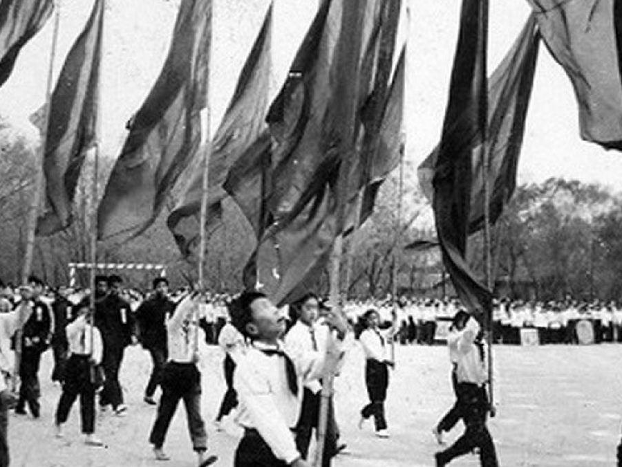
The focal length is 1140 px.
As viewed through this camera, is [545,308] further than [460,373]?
Yes

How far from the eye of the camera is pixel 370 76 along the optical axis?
875 centimetres

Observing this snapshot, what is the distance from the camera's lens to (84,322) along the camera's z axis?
39.6ft

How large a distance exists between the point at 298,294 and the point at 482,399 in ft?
8.27

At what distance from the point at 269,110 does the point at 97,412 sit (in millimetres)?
5772

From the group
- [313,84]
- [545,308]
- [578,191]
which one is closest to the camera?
[313,84]

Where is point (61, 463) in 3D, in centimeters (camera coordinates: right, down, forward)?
(-226, 209, 1038)

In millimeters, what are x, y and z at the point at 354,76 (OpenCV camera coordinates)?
(288, -1045, 7591)

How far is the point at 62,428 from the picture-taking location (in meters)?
12.3

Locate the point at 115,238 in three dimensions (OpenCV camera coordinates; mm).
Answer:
(-2008, 50, 11714)

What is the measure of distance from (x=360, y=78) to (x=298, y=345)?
81.5 inches

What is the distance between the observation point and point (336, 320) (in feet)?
21.0

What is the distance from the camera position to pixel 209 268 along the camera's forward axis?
51.3 m

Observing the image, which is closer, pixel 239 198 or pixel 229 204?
pixel 239 198

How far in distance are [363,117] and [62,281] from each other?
45.9 metres

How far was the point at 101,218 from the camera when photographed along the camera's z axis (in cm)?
1157

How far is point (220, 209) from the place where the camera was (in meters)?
13.7

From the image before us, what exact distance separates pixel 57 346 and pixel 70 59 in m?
5.05

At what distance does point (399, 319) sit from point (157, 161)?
84.5 feet

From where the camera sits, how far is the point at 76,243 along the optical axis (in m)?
44.7

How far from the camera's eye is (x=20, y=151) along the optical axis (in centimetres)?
4148

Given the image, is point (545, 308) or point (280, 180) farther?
point (545, 308)

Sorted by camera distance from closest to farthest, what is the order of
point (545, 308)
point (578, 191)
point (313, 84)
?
point (313, 84) → point (545, 308) → point (578, 191)
